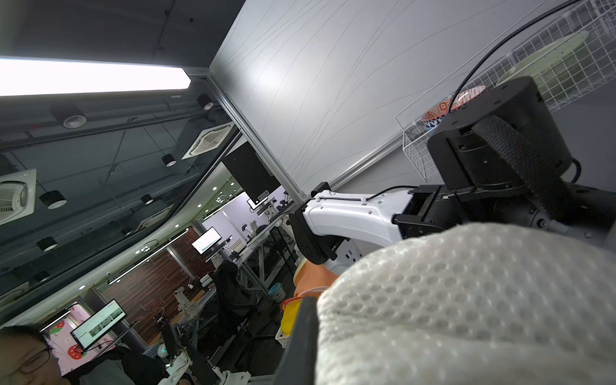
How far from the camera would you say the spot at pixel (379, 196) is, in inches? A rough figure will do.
approximately 11 inches
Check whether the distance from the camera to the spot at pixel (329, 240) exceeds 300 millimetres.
yes
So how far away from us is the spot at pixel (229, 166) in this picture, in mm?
approximately 864 millimetres
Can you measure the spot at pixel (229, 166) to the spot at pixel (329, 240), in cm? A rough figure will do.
approximately 63 centimetres
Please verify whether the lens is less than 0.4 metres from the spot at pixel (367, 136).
no
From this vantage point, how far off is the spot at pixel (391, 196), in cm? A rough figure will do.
approximately 28 centimetres
